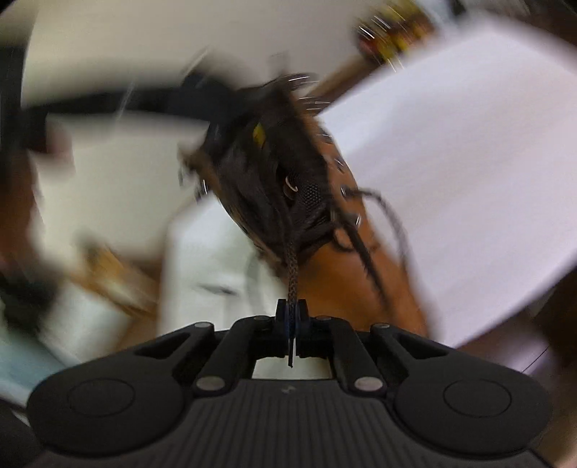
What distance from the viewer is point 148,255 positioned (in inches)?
80.50

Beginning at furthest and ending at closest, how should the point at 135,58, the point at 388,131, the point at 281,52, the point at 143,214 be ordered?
the point at 143,214, the point at 281,52, the point at 135,58, the point at 388,131

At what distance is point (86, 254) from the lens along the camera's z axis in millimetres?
1734

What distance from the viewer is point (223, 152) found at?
155mm

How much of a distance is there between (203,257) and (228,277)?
0.077m

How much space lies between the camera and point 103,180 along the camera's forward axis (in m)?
1.454

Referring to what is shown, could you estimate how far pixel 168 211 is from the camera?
1.848 m

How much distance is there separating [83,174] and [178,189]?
0.711m

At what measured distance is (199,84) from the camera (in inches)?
5.09

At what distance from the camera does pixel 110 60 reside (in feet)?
3.177

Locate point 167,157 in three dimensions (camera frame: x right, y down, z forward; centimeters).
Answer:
(-78.4, -57.4, 156.1)

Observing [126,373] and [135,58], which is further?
[135,58]

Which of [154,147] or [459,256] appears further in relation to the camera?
[154,147]

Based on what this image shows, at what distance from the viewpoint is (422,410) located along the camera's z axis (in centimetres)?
4.5

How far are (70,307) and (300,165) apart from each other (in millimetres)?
2612

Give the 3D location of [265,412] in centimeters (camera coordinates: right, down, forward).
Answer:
(-0.5, 3.5, 4.9)

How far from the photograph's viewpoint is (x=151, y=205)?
68.90 inches

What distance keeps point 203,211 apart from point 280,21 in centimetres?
144.6

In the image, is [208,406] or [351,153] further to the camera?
[351,153]

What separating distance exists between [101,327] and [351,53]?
3.031m

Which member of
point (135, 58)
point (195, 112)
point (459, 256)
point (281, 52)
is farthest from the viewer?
point (281, 52)

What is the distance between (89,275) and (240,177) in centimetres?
226.3

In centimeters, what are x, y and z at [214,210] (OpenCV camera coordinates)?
(-12.3, -6.0, 43.8)
